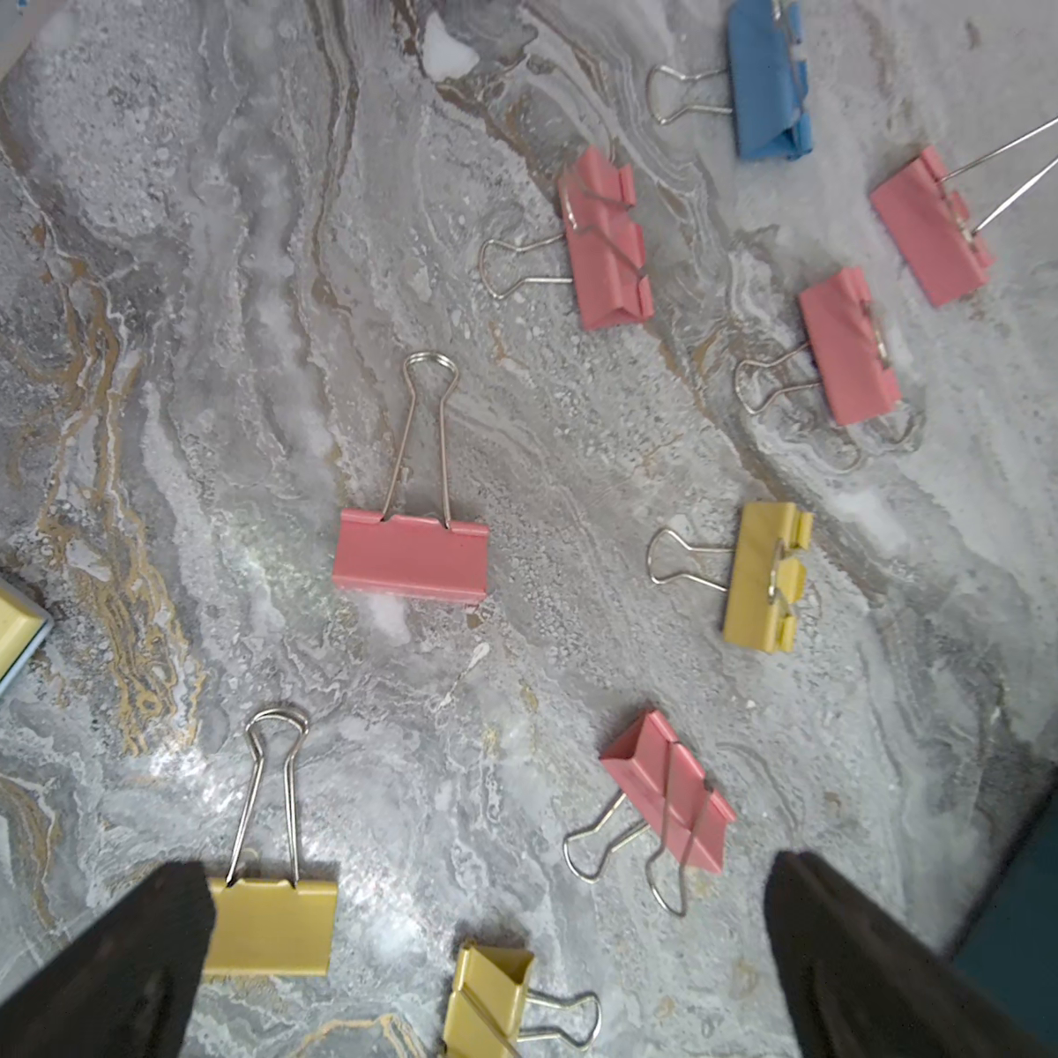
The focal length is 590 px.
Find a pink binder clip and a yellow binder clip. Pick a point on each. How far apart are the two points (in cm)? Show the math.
Pink binder clip: at (399, 556), depth ~ 19.4 cm
Yellow binder clip: at (276, 916), depth ~ 19.5 cm
Difference across the image ~ 11.8 cm
Depth difference = 19.5 - 19.4 = 0.1 cm
Distance = sqrt(difference across the image**2 + depth difference**2) = sqrt(11.8**2 + 0.1**2) = 11.8 cm
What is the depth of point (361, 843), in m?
0.208
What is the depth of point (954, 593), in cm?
24.0
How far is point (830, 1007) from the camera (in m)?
0.080
